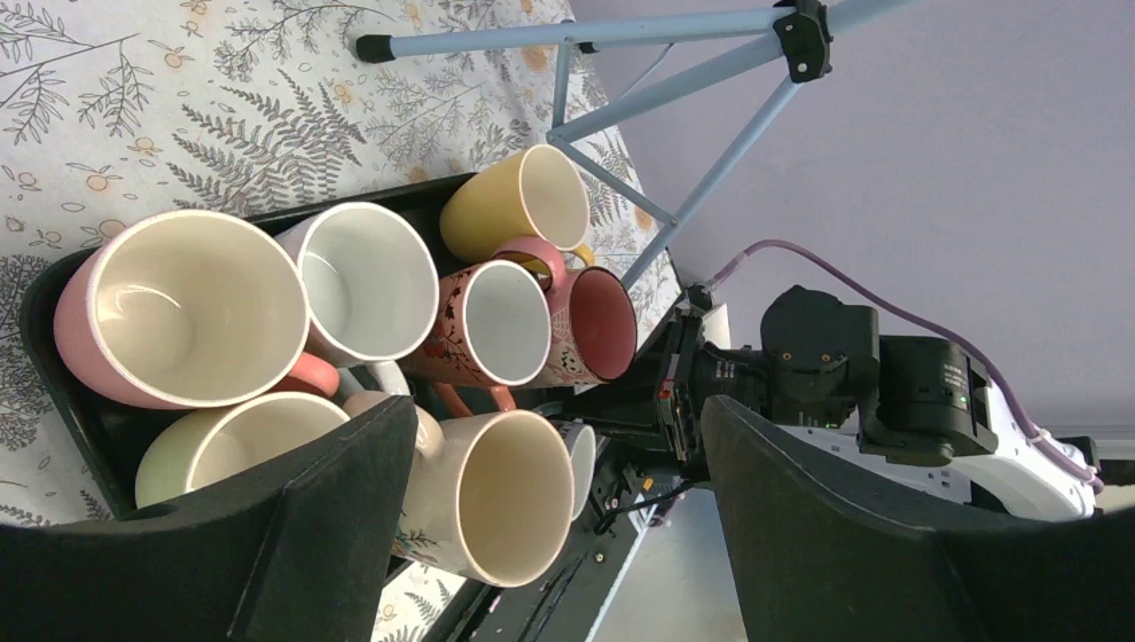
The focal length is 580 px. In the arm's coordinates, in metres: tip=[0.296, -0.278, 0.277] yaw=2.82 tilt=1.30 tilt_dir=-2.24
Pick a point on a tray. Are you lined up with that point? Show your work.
Tray: at (115, 428)
Going straight down, the gripper lands at: (184, 437)
Gap right in the picture ≈ -0.033 m
Gap up in the picture ≈ 0.003 m
Picture right, in the arm's axes = (cos(yaw), sin(yaw)) = (cos(2.82), sin(2.82)) = (-0.949, 0.316)
Picture up, in the arm's axes = (-sin(yaw), cos(yaw)) = (-0.316, -0.949)
Move = gap right × picture right + gap up × picture up = -0.033 × (-0.949, 0.316) + 0.003 × (-0.316, -0.949) = (0.030, -0.013) m
New position = tip + move = (0.296, -0.278) + (0.030, -0.013) = (0.326, -0.291) m
Length of the move = √(0.030² + (-0.013)²) = 0.033 m
Lined up (within 0.02 m)? 0.033 ≥ 0.02, so no
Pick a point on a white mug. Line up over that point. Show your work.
White mug: at (486, 504)
Going straight down, the gripper lands at: (184, 437)
Gap right in the picture ≈ 0.140 m
Gap up in the picture ≈ -0.035 m
Picture right, in the arm's axes = (cos(yaw), sin(yaw)) = (cos(2.82), sin(2.82)) = (-0.949, 0.316)
Picture up, in the arm's axes = (-sin(yaw), cos(yaw)) = (-0.316, -0.949)
Move = gap right × picture right + gap up × picture up = 0.140 × (-0.949, 0.316) + (-0.035) × (-0.316, -0.949) = (-0.122, 0.077) m
New position = tip + move = (0.296, -0.278) + (-0.122, 0.077) = (0.174, -0.201) m
Length of the move = √((-0.122)² + 0.077²) = 0.144 m
Lined up to begin with (within 0.02 m)? 0.144 ≥ 0.02, so no
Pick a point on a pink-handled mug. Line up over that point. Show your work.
Pink-handled mug: at (589, 301)
Going straight down, the gripper lands at: (184, 437)
Gap right in the picture ≈ 0.225 m
Gap up in the picture ≈ 0.112 m
Picture right, in the arm's axes = (cos(yaw), sin(yaw)) = (cos(2.82), sin(2.82)) = (-0.949, 0.316)
Picture up, in the arm's axes = (-sin(yaw), cos(yaw)) = (-0.316, -0.949)
Move = gap right × picture right + gap up × picture up = 0.225 × (-0.949, 0.316) + 0.112 × (-0.316, -0.949) = (-0.249, -0.035) m
New position = tip + move = (0.296, -0.278) + (-0.249, -0.035) = (0.047, -0.313) m
Length of the move = √((-0.249)² + (-0.035)²) = 0.251 m
Lined up to begin with (within 0.02 m)? 0.251 ≥ 0.02, so no
